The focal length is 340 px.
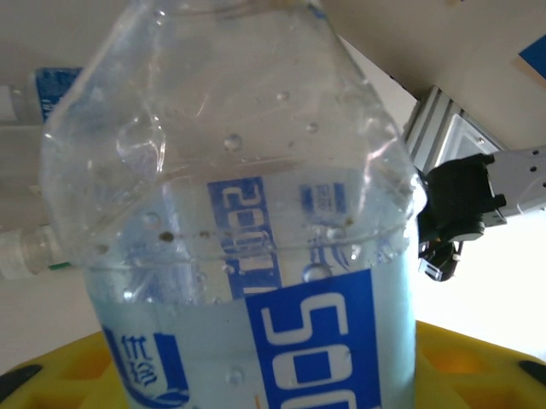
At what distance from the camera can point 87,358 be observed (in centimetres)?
6.6

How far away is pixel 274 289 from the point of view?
3.6 centimetres

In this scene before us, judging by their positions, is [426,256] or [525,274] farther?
[525,274]

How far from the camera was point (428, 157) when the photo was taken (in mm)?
557

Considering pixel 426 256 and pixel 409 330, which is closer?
pixel 409 330

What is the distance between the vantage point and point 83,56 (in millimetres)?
380

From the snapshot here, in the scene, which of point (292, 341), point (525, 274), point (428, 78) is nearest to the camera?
point (292, 341)

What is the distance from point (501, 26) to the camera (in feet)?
1.69

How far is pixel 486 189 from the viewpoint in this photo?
341mm

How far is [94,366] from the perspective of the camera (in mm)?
64

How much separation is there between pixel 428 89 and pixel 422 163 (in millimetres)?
189

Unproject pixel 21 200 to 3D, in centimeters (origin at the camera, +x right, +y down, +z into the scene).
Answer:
(-23.6, -0.3, 31.1)

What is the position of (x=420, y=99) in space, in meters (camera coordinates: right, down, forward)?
(0.282, -0.202, 0.641)

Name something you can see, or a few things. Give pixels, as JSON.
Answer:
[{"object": "blue label", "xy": [257, 214]}]

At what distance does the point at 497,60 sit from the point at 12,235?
699mm

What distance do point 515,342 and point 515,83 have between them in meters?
0.42

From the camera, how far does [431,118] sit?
595mm

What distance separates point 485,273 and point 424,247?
0.447 feet
